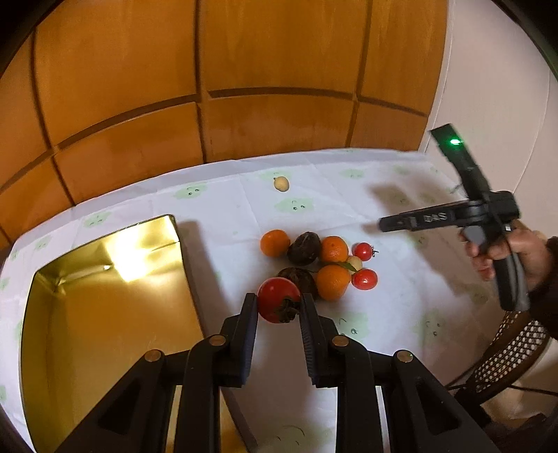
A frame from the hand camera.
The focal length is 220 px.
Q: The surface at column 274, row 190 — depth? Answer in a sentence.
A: Along the camera's viewing axis, the surface at column 274, row 190 is 38.3cm out.
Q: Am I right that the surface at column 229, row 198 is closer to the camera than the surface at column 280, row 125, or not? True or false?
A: true
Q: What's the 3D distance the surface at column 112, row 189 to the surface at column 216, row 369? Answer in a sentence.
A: The actual distance between the surface at column 112, row 189 and the surface at column 216, row 369 is close to 52.4cm.
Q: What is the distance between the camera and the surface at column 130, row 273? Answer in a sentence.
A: The distance between the lens and the surface at column 130, row 273 is 23.9cm.
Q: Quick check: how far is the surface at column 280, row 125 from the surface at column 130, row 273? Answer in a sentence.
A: Measured point to point, the surface at column 280, row 125 and the surface at column 130, row 273 are 43.4cm apart.
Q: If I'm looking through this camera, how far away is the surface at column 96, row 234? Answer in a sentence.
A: Judging by eye, the surface at column 96, row 234 is 28.2cm from the camera.
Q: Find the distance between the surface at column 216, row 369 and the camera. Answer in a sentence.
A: The surface at column 216, row 369 is at a depth of 6.1cm.
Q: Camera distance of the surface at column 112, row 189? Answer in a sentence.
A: Looking through the camera, the surface at column 112, row 189 is about 38.8cm away.
